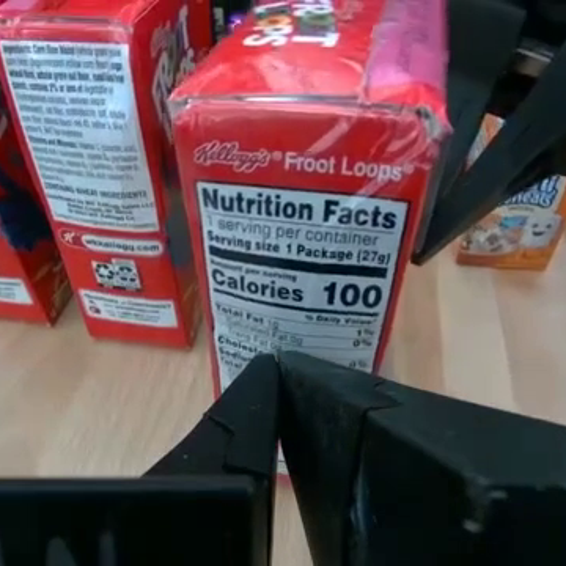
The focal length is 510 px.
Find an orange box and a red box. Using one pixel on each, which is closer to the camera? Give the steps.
Orange box: pixel (513, 238), depth ≈ 40.7 cm
Red box: pixel (310, 126), depth ≈ 8.5 cm
Depths: 8.5 < 40.7
Closer to the camera: red box
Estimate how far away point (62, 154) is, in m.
0.145
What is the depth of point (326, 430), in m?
0.069
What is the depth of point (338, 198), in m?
0.092
